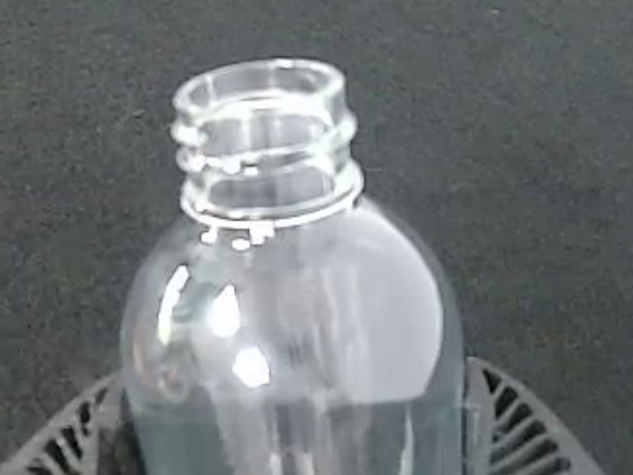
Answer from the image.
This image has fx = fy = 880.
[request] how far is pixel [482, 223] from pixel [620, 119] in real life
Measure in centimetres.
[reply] 5.9
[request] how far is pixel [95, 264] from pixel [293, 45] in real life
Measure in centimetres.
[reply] 10.4
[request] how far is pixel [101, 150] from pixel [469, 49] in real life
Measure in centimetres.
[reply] 12.9
